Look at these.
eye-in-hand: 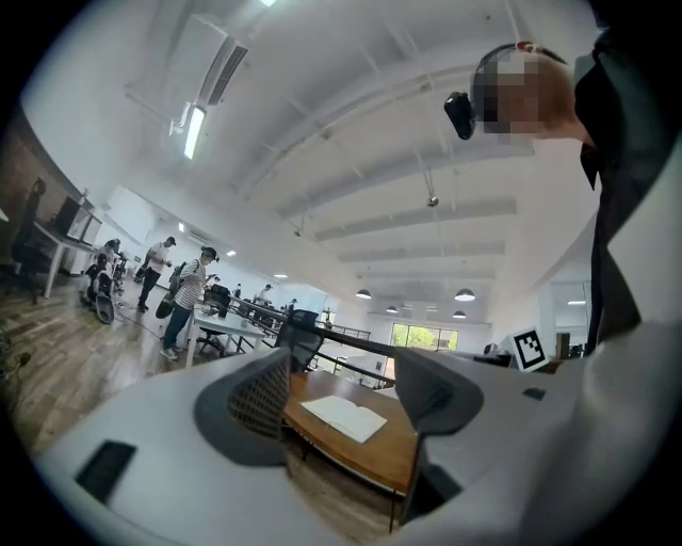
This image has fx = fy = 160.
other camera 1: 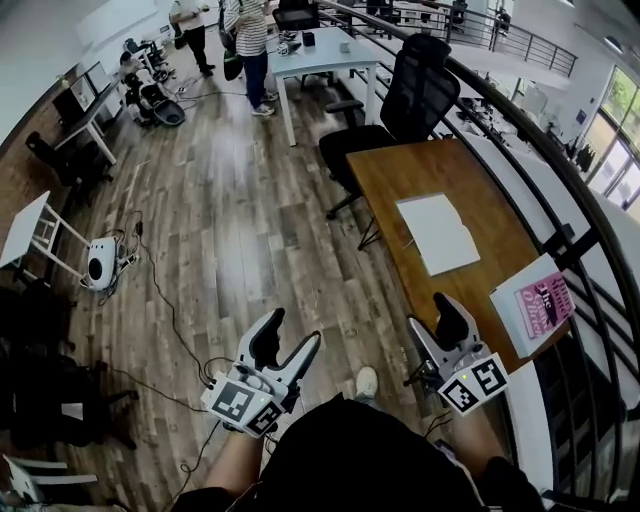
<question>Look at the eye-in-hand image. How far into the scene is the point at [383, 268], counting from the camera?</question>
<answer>562 cm from the camera.</answer>
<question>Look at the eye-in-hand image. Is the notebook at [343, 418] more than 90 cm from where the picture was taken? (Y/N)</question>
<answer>N</answer>
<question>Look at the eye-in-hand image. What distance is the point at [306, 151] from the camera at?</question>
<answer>Roughly 228 cm.</answer>
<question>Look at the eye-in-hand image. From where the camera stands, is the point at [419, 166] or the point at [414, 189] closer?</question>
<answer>The closer one is the point at [419, 166].</answer>
